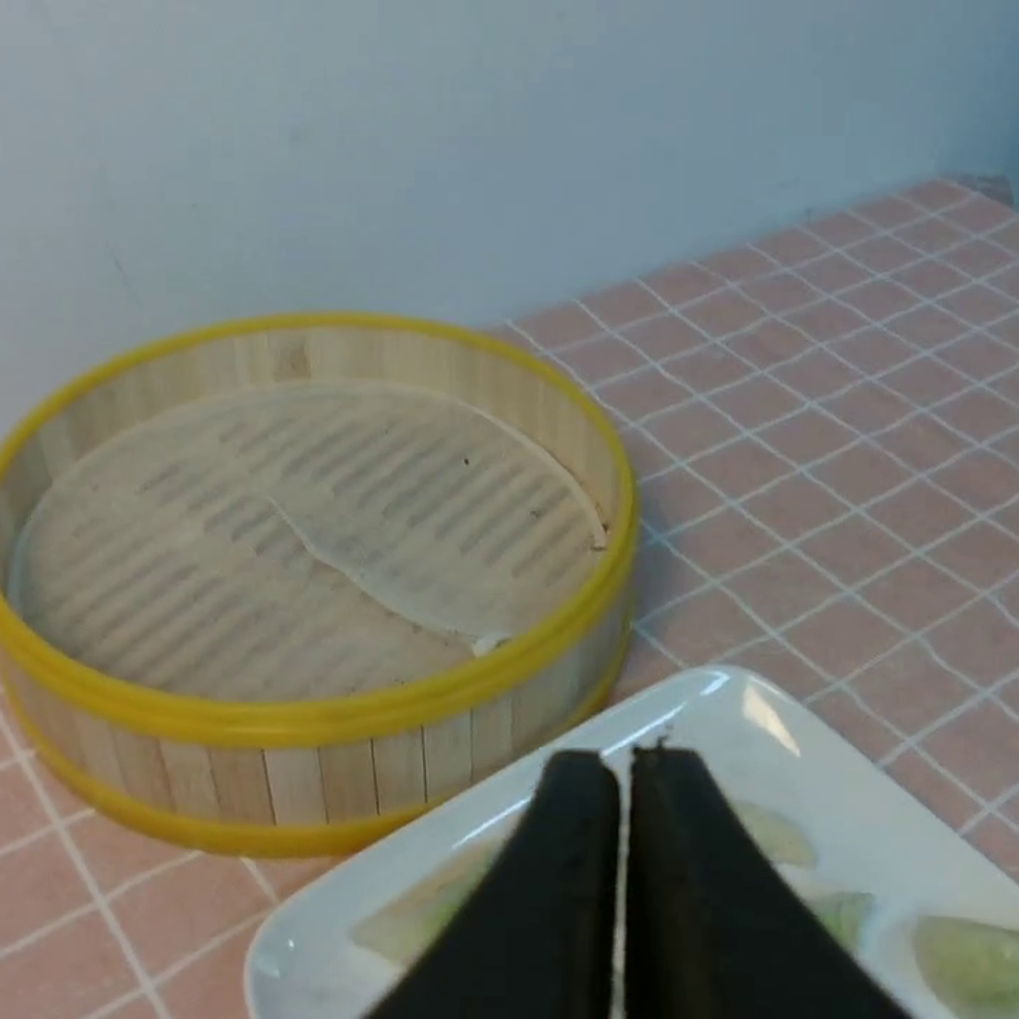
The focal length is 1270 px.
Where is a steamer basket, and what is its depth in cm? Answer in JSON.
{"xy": [303, 542], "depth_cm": 54.5}
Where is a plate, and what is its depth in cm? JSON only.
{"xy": [787, 766], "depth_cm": 49.2}
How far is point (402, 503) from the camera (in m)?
0.570
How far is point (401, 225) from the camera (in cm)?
68.2
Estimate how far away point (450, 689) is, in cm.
44.0
